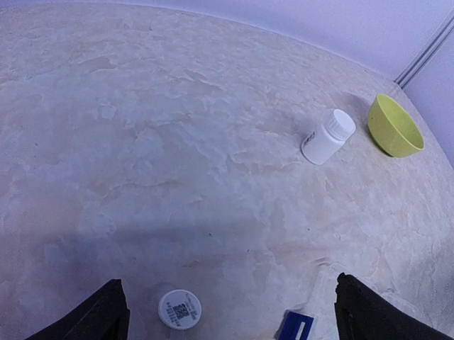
Q1. Scrolling through this picture from its lower end, which of the round white bottle cap at (180, 307) or the small white bottle at (335, 130) do you come across first?
A1. the round white bottle cap

Q2. Which side of the round white bottle cap at (180, 307), left or right from the camera's view, can a gripper come in from sideways with no risk of bumping the small white bottle at (335, 130)?
A2. left

Q3. If a ripple spread out evenly in all directions from the camera, which object would it pass second, the round white bottle cap at (180, 307) or the small white bottle at (335, 130)?
A3. the small white bottle

Q4. If the small white bottle at (335, 130) were pushed sideways until it fit snugly against the round white bottle cap at (180, 307), which way would it travel in the photo, right or left?
A4. left

Q5. If the bowl at (393, 129) gets towed away from the middle of the image, which side goes first, right or left?
A5. right

Q6. If an ultrasonic sensor beside the lens pinged both, which echo would return last: the round white bottle cap at (180, 307) or the small white bottle at (335, 130)?
A6. the small white bottle

